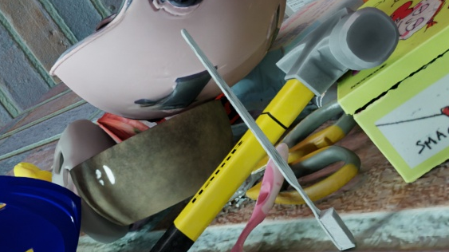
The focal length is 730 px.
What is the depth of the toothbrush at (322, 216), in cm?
43.9
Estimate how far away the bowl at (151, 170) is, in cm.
70.8
